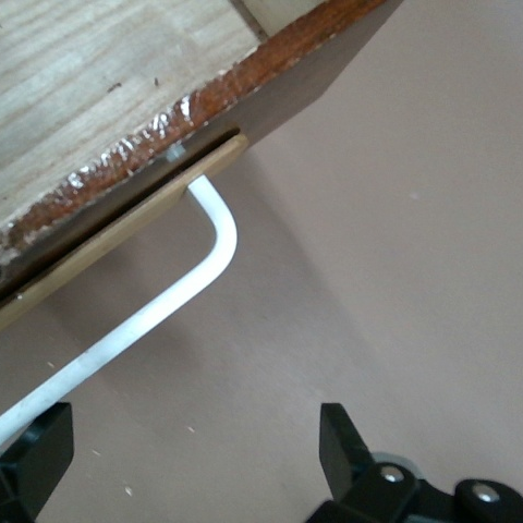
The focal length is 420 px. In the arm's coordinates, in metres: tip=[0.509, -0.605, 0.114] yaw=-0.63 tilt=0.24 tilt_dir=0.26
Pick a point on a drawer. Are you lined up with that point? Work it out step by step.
Drawer: at (28, 180)
Where the gripper would land: (180, 376)
Gap right in the image: about -0.082 m
Gap up in the image: about 0.114 m
Image right, in the arm's axes = (cos(yaw), sin(yaw)) = (cos(-0.63), sin(-0.63)) = (0.808, -0.589)
Image up, in the arm's axes = (-sin(yaw), cos(yaw)) = (0.589, 0.808)
Move = gap right * image right + gap up * image up = -0.082 * (0.808, -0.589) + 0.114 * (0.589, 0.808) = (0.001, 0.140) m
New position = tip + move = (0.509, -0.605) + (0.001, 0.140) = (0.510, -0.465) m
Distance to move = sqrt(0.001^2 + 0.140^2) = 0.140 m
Lined up (within 0.02 m)? 0.140 >= 0.02, so no
